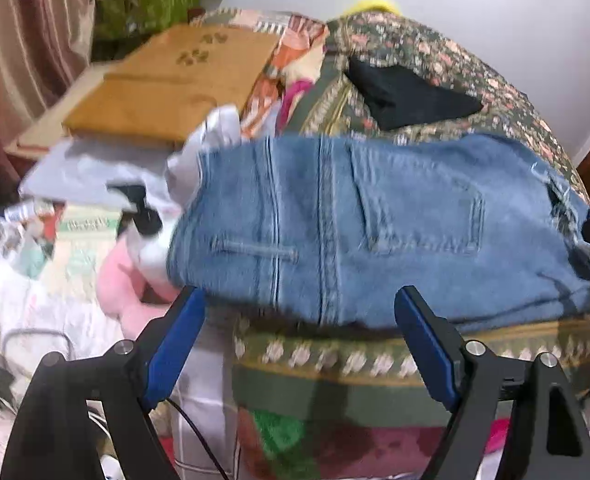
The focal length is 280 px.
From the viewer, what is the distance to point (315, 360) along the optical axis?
0.17 metres

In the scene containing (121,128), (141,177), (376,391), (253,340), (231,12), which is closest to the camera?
(376,391)

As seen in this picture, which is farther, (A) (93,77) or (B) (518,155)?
(A) (93,77)

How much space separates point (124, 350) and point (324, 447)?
0.14 metres

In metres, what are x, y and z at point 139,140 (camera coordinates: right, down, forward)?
(-0.241, -0.148, 0.370)

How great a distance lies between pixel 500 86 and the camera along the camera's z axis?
0.59m

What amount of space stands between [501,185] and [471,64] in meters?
0.68

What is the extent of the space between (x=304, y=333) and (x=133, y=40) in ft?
5.12

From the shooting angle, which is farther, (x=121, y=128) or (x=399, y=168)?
(x=121, y=128)

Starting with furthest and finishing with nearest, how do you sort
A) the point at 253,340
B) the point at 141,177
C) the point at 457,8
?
the point at 457,8 > the point at 141,177 > the point at 253,340

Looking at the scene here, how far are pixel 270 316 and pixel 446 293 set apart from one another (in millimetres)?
116

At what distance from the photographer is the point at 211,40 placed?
1.800 feet

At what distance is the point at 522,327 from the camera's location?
0.485 ft

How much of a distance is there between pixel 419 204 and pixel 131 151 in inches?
18.18

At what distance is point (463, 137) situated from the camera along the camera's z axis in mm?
277

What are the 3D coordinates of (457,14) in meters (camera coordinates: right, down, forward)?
(0.905, -1.223, 0.999)

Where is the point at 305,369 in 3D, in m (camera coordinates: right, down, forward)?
(0.006, 0.081, 0.164)

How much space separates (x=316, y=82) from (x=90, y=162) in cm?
42.6

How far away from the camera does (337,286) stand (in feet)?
0.55

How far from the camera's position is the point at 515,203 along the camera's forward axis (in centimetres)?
22.2

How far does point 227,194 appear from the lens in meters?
0.21

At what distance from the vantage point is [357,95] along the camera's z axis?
0.46 meters

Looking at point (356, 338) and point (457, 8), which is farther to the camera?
point (457, 8)
